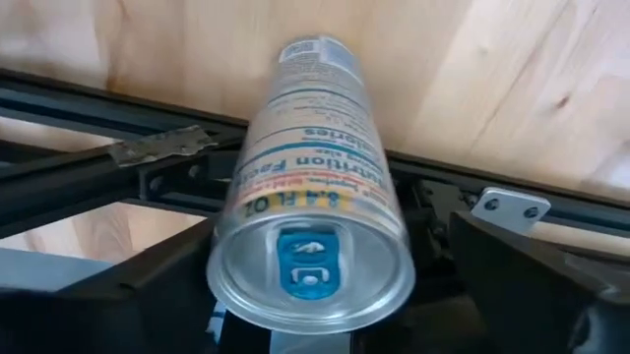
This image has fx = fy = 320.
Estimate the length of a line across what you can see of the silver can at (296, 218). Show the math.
True span ≈ 7.7 cm
Edges: (265, 106), (328, 332)
Span in the image = sqrt((328 - 265)^2 + (332 - 106)^2) = 235 px
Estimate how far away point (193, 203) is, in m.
0.221
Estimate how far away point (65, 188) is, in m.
0.135
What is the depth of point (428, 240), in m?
0.174
